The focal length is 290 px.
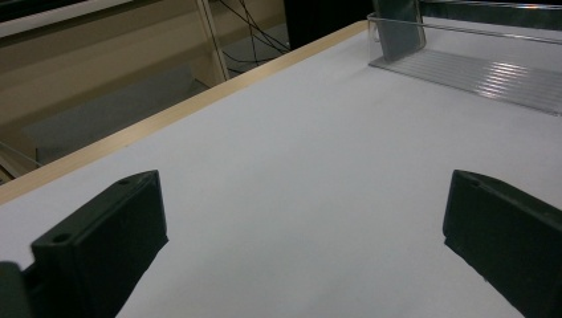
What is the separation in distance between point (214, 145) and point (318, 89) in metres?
0.181

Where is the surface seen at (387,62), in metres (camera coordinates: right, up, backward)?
(0.166, 0.150, -0.446)

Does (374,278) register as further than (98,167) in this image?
No

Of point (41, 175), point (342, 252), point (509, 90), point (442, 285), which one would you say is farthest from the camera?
point (41, 175)

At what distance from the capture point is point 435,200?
0.820 feet

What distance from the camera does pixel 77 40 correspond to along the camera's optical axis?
4.265 feet

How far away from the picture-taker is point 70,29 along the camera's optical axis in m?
1.269

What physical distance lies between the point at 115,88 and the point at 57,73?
9.63 inches

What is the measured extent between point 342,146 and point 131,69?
1.511 metres

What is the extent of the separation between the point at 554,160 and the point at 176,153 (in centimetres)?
39.8

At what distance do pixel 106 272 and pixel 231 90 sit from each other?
0.480m

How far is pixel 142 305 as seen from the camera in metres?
0.216

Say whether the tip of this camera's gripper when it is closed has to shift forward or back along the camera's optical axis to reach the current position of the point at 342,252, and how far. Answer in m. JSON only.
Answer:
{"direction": "forward", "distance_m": 0.112}

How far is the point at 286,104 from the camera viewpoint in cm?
41.5

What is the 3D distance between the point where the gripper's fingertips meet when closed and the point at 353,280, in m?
0.131

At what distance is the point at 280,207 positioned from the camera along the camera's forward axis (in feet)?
0.888

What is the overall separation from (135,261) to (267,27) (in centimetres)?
193.9

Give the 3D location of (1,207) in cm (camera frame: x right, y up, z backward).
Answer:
(-32.7, -5.6, -33.5)

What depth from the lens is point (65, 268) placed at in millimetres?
56

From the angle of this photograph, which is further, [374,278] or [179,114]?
[179,114]

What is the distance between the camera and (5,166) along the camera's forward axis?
133.8 centimetres

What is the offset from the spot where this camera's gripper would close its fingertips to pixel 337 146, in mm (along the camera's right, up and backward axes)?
(54, 22, -213)

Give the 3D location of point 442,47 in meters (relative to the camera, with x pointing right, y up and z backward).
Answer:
(0.232, 0.162, -0.411)

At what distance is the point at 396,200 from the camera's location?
0.256m

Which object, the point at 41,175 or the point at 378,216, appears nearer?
the point at 378,216

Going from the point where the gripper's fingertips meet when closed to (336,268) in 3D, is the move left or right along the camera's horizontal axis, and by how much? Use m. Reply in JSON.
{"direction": "right", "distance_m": 0.032}

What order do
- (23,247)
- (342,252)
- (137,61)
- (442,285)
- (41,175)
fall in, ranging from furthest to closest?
(137,61)
(41,175)
(23,247)
(342,252)
(442,285)
